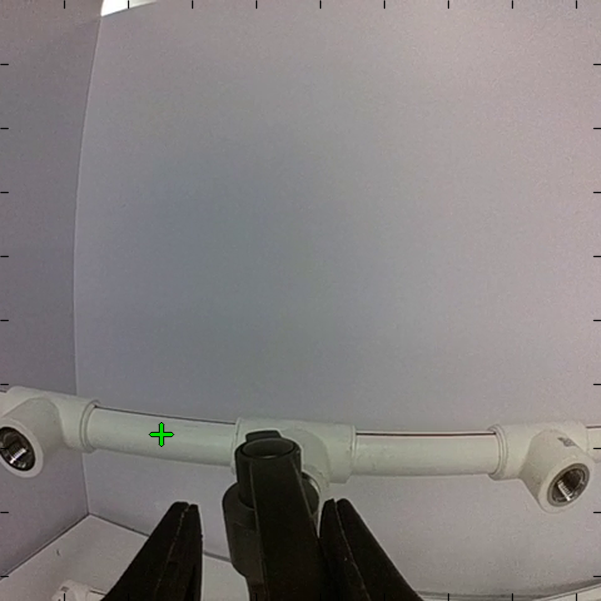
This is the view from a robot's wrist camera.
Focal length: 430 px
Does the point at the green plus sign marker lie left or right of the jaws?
left

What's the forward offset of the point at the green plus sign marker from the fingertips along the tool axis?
10.7 centimeters

